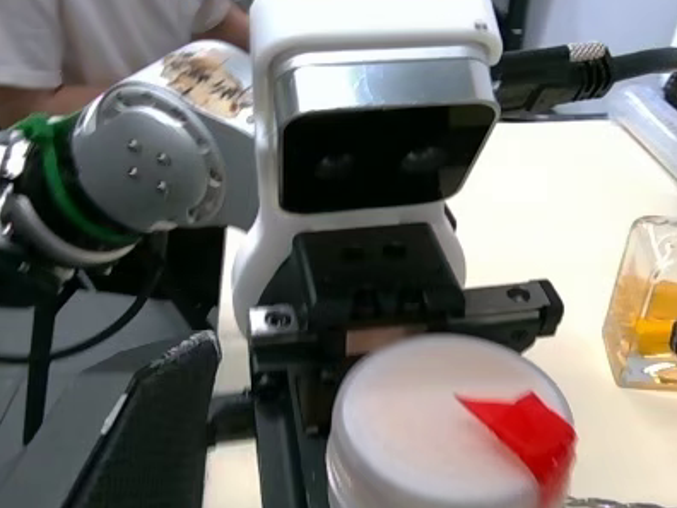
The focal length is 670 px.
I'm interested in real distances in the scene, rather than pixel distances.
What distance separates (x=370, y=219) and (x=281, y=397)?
0.143 ft

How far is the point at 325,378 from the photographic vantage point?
140mm

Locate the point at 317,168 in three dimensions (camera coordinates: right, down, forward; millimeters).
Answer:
(-4, -16, 128)

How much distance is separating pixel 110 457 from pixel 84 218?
0.233m

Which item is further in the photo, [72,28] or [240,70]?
[72,28]

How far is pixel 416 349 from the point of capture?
114 mm

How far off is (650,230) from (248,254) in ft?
0.906

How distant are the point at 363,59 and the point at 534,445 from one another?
69mm

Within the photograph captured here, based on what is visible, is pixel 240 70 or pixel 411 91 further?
pixel 240 70

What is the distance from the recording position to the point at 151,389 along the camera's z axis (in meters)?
0.077

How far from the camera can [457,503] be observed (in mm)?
83

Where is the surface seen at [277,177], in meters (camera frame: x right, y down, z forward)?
(-0.011, -0.015, 0.133)

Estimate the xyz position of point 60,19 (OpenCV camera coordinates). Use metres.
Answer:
(-0.353, -0.298, 0.902)

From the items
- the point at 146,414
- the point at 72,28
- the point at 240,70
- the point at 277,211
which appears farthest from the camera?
the point at 72,28

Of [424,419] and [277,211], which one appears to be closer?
[424,419]

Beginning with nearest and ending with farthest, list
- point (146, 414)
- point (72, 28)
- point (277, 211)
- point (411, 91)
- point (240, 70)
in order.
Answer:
1. point (146, 414)
2. point (411, 91)
3. point (277, 211)
4. point (240, 70)
5. point (72, 28)

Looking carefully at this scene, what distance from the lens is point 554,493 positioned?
0.089m

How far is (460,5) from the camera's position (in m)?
0.122

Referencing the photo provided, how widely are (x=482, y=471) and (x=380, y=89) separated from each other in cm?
6.4

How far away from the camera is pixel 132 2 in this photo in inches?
36.40

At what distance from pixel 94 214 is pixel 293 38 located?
0.620 feet

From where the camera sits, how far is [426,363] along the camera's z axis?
0.110 m

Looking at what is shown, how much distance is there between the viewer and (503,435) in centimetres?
9.1
